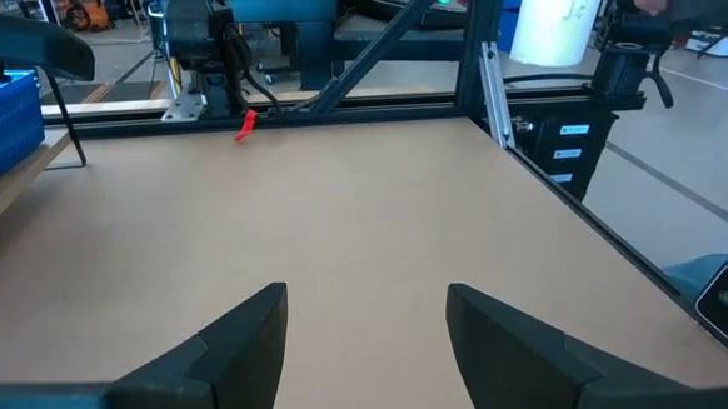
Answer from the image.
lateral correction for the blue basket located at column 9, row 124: left
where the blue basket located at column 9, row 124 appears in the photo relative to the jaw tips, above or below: above
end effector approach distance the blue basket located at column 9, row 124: 29.1 cm
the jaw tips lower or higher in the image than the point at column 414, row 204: lower
